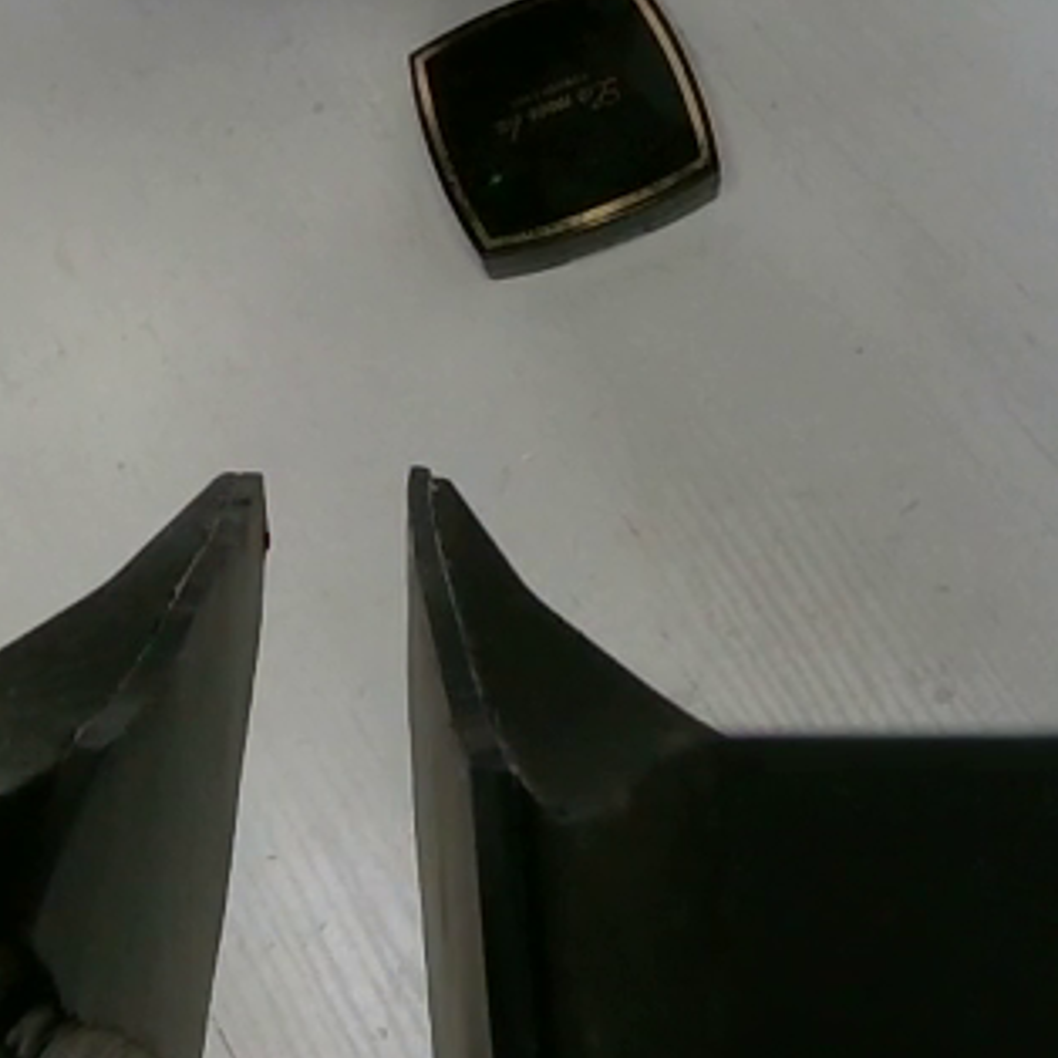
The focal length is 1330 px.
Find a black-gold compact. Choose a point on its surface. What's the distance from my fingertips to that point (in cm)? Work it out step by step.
Where the fingertips would meet: at (332, 510), depth: about 14.9 cm
Black-gold compact: at (571, 139), depth: about 32.3 cm
Forward = object depth - fingertip depth = 32.3 - 14.9 = 17.4 cm
Right of the fingertips: about 5.1 cm
Down from the fingertips: about -7.1 cm
Distance = sqrt(forward^2 + right^2 + down^2) = sqrt(17.4^2 + 5.1^2 + (-7.1)^2) = 19.5 cm
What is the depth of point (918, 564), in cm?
29.5
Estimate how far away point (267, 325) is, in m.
0.348
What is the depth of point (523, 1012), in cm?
6.1
